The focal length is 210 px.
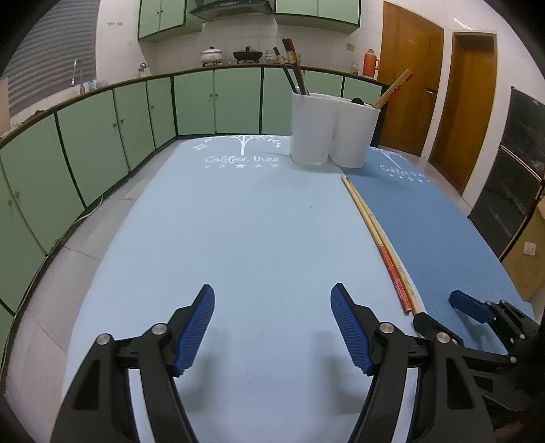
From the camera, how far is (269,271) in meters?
0.180

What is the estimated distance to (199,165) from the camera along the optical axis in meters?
0.326

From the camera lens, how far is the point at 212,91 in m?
1.612

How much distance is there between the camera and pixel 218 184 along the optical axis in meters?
0.281

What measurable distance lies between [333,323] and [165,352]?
0.404 ft

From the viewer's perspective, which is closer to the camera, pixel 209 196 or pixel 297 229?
pixel 297 229

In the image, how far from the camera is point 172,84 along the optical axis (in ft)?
5.059

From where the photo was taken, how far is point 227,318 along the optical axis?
0.474 feet

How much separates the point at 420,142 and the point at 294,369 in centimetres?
308.2

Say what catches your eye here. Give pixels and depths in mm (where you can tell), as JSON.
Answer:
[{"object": "dark appliance", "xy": [514, 177]}, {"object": "light blue mat", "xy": [238, 222], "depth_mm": 226}, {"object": "chopsticks", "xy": [382, 239], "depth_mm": 211}]

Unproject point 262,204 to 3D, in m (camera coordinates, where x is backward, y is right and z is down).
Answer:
(-0.251, -0.012, -0.032)

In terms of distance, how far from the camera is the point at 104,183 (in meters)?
1.069

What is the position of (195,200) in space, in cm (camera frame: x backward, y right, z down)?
(-25.1, -9.8, -3.9)

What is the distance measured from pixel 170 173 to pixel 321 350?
324 millimetres

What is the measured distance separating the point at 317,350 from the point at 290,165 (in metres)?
0.283

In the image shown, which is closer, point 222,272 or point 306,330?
point 306,330

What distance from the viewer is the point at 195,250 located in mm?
192

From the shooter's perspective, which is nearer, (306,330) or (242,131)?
(306,330)
